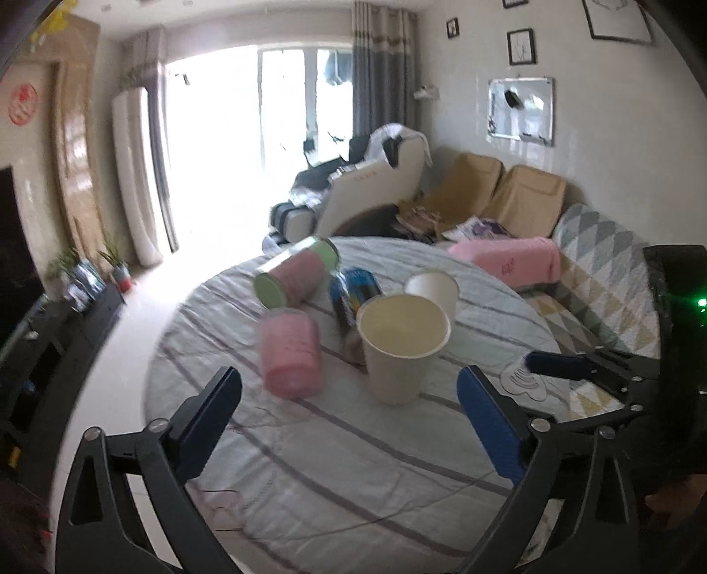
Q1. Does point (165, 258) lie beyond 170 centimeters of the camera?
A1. Yes.

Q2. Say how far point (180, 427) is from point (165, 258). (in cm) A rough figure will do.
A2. 276 centimeters.

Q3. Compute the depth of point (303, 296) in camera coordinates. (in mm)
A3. 362 millimeters.

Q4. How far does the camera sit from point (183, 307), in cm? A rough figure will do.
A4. 36 centimeters.

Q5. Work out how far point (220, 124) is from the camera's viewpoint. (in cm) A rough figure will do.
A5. 226 centimeters.

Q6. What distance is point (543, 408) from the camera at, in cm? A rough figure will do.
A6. 20 centimeters.

